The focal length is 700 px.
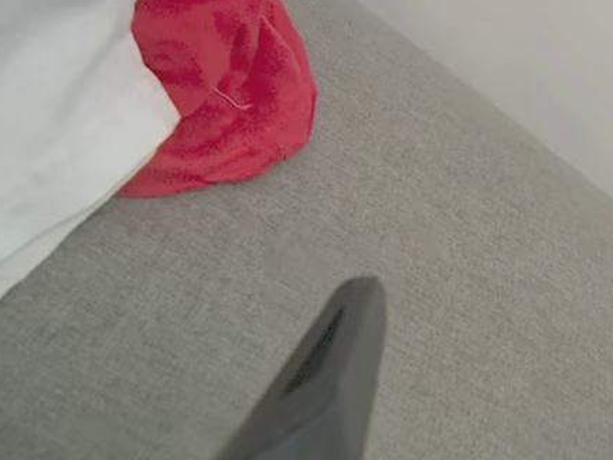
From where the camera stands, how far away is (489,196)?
341 mm

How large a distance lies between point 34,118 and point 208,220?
0.062 metres

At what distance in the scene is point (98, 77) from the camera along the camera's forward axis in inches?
8.94

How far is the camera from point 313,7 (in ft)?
1.260

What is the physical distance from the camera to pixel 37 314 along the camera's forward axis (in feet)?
0.698

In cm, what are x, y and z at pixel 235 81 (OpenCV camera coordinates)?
(-2.6, -5.8, 28.6)

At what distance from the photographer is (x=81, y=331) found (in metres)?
0.214

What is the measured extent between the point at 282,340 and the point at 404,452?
5.2cm

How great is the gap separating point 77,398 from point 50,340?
1.8 cm

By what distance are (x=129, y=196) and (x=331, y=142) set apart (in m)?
0.094

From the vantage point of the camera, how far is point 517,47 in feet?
1.799

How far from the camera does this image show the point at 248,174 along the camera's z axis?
0.269 meters

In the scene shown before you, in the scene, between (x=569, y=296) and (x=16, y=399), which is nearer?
(x=16, y=399)

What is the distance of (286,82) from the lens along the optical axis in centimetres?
29.4

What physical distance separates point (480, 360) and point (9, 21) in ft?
0.602

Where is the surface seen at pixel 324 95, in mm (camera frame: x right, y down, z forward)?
(8, -63, 332)

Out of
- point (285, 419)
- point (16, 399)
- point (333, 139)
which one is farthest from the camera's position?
point (333, 139)

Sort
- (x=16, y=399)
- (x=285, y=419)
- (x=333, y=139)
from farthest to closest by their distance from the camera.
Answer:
(x=333, y=139)
(x=16, y=399)
(x=285, y=419)

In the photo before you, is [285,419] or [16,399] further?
[16,399]

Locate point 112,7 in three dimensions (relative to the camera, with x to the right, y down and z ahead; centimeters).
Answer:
(-5.5, -6.5, 22.4)

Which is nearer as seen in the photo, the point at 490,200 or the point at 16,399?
the point at 16,399

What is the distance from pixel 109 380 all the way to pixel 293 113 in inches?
5.02

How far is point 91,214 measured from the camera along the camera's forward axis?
236 mm
